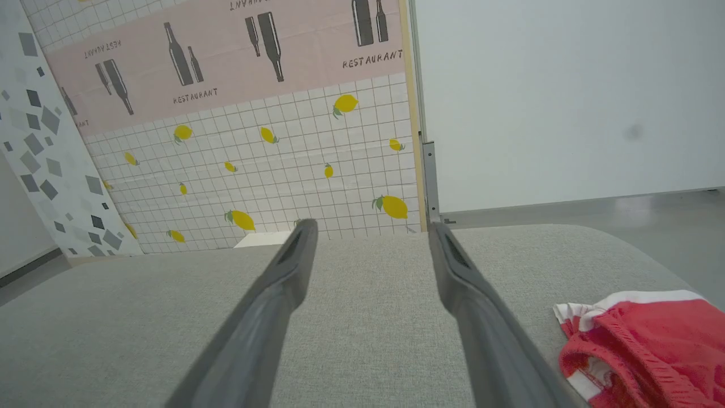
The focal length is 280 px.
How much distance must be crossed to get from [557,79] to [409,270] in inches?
31.81

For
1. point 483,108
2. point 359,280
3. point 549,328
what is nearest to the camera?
point 549,328

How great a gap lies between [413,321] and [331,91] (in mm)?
667

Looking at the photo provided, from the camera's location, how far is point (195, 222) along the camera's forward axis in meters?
1.027

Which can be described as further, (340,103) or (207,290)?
(340,103)

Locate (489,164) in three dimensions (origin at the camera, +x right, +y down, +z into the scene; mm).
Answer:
(415, -127, 927)

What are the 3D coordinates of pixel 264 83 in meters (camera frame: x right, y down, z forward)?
(-0.283, -0.340, 0.789)

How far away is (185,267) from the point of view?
442mm

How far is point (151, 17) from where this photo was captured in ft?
2.521

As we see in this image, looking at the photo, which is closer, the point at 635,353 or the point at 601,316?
the point at 635,353

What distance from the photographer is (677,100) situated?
759 mm

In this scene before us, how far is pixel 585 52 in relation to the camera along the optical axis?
0.759 meters

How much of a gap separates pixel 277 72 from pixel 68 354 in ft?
2.363

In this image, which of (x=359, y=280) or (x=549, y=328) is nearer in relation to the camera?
(x=549, y=328)

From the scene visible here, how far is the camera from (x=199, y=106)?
84.7cm

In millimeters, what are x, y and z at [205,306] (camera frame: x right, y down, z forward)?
(-192, 126, 336)

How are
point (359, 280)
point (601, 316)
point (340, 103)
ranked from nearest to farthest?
point (601, 316), point (359, 280), point (340, 103)

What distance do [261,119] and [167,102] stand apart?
31.8 centimetres

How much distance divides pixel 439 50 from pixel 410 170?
36.7 centimetres

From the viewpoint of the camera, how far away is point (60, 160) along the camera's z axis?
1.006 m

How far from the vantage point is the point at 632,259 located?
321mm

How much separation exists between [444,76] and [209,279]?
0.815m

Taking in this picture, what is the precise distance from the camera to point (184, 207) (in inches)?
39.63
